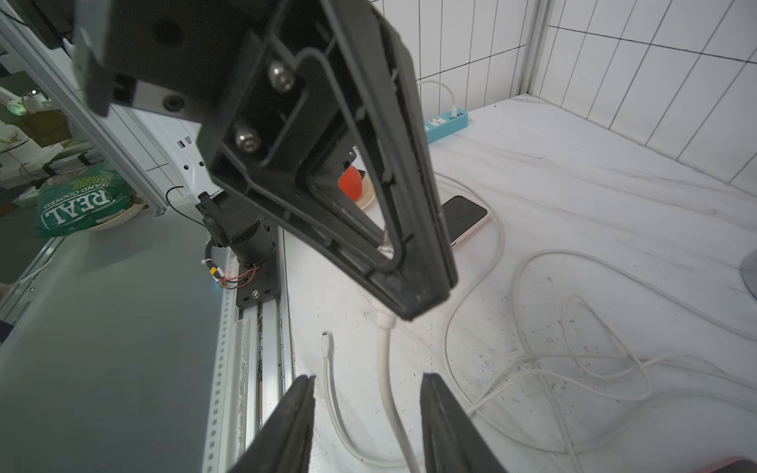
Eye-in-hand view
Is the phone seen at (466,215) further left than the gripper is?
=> No.
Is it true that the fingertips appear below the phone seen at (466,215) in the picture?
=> Yes.
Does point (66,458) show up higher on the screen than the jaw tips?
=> No.
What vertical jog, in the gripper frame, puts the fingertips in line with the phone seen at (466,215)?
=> 8.5 centimeters down.
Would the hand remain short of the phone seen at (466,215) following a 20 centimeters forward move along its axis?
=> Yes.
